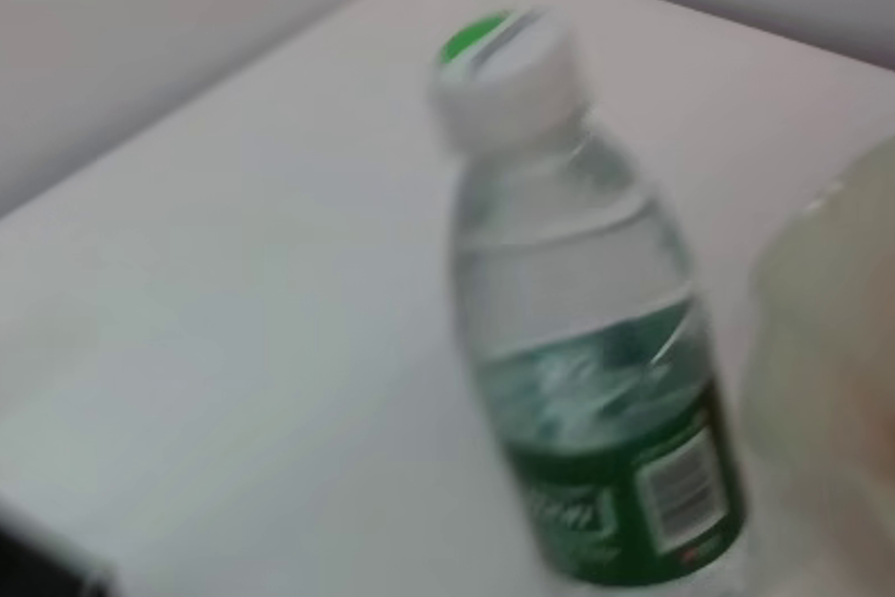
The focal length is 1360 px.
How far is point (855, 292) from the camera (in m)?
0.40
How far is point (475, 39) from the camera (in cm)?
29.8
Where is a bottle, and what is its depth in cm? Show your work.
Position in the image: (575, 295)
Edge pixels: (468, 368), (697, 295)
Span in pixels = sqrt((697 - 468)^2 + (368 - 295)^2) = 240 px
Real span: about 5.6 cm
Distance from the camera = focal length * real span / span in pixels = 1360 * 5.6 / 240 = 31.7 cm
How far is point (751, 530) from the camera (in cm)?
40.6
